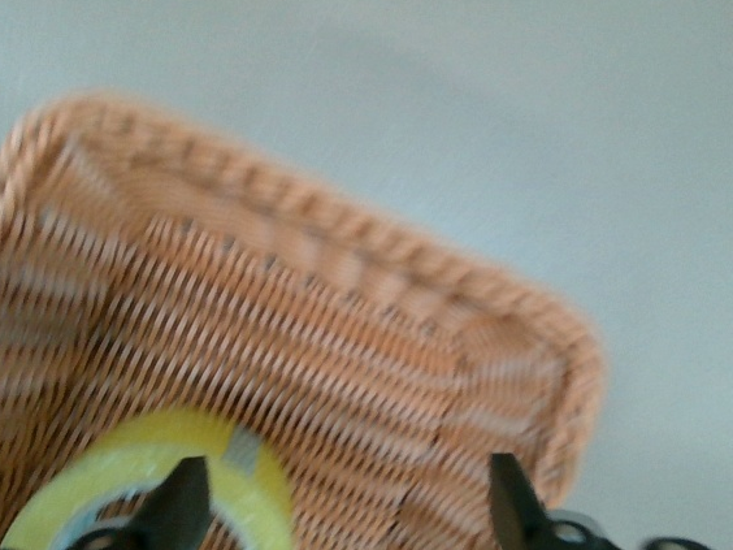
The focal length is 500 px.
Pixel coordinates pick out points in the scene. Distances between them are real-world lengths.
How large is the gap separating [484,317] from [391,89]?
121mm

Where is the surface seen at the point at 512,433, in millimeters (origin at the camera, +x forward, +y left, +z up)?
(214, -63, -69)

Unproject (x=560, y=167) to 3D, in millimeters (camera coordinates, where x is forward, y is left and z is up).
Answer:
(260, -102, 56)

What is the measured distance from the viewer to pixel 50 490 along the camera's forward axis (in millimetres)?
183

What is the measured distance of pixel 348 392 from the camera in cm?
24.5

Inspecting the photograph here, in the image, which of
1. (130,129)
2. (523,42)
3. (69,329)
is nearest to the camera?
(130,129)

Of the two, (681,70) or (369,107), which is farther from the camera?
(681,70)

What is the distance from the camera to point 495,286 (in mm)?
195

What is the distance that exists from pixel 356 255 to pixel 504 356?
3.26 inches

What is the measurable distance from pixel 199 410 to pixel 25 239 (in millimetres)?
102

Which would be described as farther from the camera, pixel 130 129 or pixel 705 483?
pixel 705 483

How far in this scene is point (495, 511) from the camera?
0.14 meters

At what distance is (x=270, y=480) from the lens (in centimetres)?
21.0

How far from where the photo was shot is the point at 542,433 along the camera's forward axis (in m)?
0.20

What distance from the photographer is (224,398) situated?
0.24m

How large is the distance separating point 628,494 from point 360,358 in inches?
6.59

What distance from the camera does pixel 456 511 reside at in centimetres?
22.0
